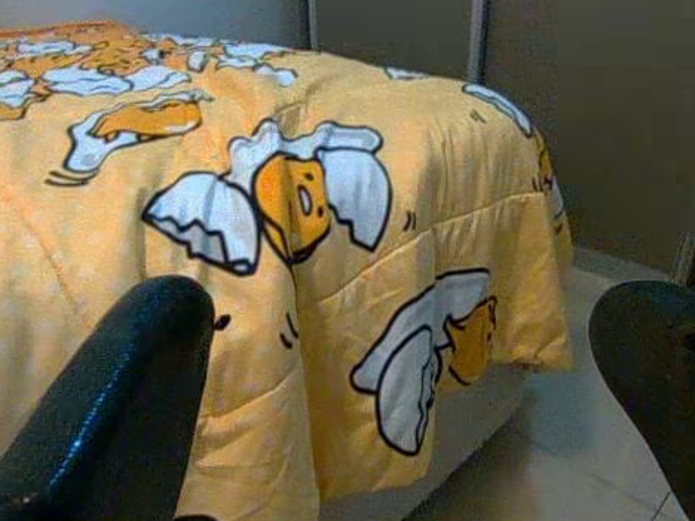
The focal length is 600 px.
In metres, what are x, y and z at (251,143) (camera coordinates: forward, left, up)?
(0.568, 0.090, 0.110)

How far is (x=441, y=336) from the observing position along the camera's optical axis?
698 millimetres

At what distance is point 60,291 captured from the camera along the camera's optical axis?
0.421 metres

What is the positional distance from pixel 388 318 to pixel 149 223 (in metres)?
0.243

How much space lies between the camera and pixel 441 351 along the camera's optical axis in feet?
2.300

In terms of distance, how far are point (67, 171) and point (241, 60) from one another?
49.7cm

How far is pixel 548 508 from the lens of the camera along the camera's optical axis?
3.050 feet

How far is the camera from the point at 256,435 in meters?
0.475

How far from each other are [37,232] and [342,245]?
0.831ft

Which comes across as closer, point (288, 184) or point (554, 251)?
point (288, 184)

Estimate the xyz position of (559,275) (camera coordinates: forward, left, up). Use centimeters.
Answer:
(81.7, -29.1, -2.1)

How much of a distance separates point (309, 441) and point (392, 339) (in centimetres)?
12.8

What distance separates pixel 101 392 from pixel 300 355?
43.8 cm

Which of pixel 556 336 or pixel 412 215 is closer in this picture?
pixel 412 215

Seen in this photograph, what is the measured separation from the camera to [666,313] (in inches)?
3.21

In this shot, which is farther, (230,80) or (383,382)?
(230,80)

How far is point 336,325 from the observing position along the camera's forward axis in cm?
56.1

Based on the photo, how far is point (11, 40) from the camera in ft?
4.184

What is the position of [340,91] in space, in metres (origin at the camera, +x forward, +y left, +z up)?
(0.751, 0.008, 0.212)

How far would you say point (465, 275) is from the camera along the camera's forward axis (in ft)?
2.312

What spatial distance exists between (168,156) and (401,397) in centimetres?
31.9
